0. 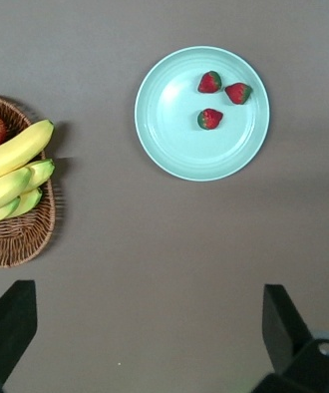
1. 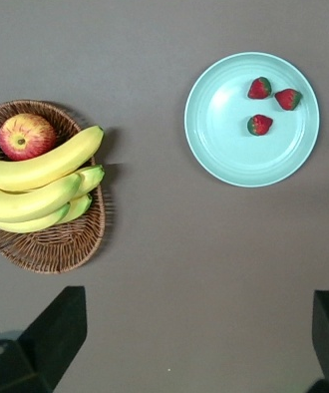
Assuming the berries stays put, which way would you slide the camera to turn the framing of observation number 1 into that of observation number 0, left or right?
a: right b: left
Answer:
a
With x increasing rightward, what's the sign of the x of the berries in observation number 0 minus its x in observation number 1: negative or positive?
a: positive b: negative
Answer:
b
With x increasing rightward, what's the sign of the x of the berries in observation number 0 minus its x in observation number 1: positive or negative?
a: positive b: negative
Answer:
b
